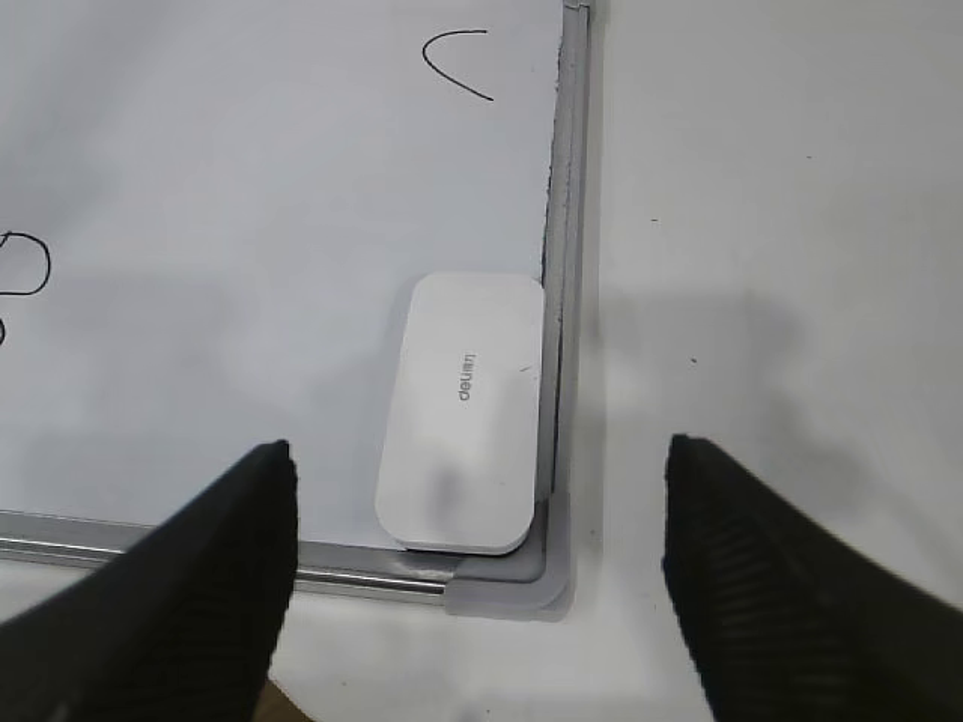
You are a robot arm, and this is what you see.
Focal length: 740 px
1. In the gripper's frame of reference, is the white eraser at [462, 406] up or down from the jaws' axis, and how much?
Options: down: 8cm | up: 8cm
down: 8cm
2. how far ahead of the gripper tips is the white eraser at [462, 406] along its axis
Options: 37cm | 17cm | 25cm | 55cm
17cm
